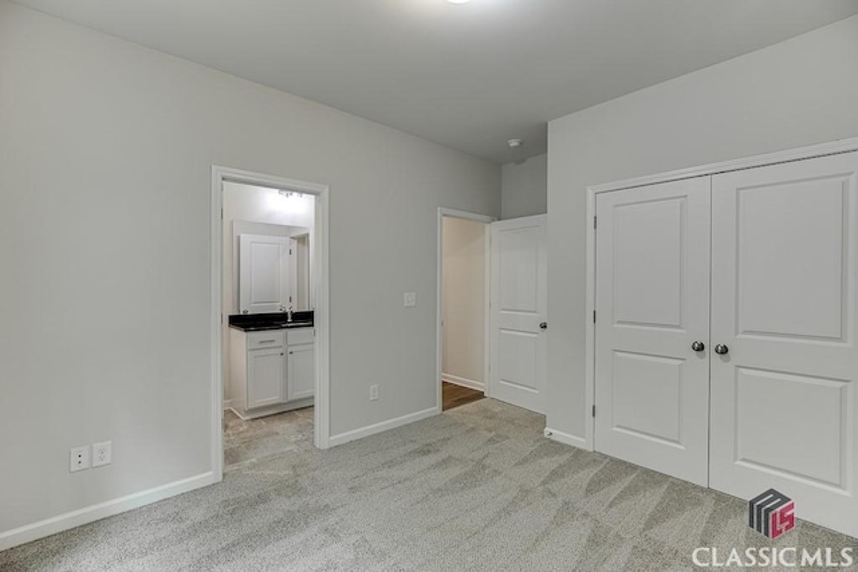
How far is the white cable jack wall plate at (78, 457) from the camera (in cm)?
212.5
